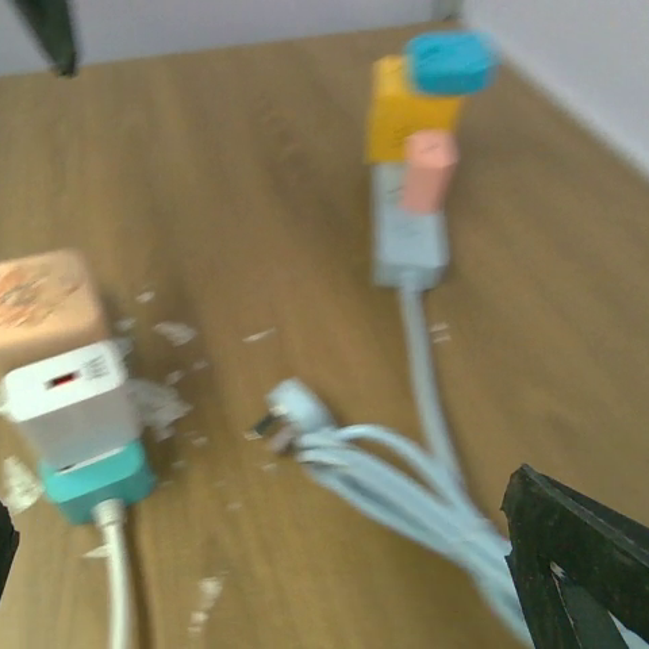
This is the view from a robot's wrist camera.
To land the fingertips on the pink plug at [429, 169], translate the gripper 11.7 centimeters to the right, 1.0 centimeters up and 29.5 centimeters forward.
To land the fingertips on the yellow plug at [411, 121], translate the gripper 11.5 centimeters to the right, 3.6 centimeters up and 34.5 centimeters forward.
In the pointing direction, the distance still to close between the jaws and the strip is 29.2 centimeters.
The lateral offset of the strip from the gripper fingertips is 11.0 centimeters to the right.
